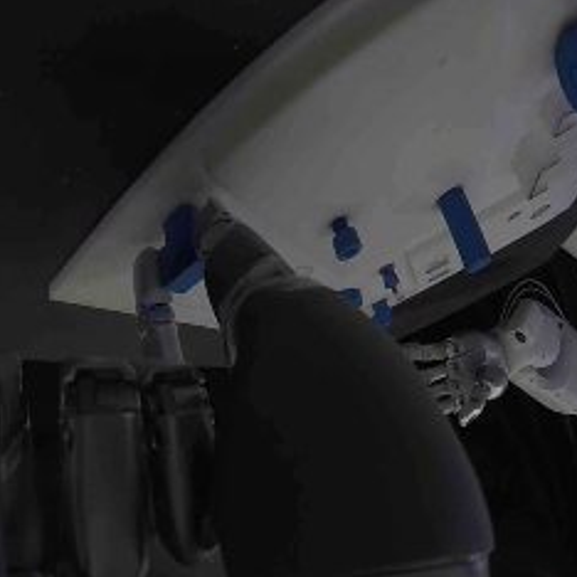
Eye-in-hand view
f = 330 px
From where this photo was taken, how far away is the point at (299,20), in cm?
9.4cm
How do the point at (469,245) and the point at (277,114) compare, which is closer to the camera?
The point at (277,114)
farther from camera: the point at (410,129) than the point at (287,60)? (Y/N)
Y
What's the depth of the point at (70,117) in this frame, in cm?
8.6cm
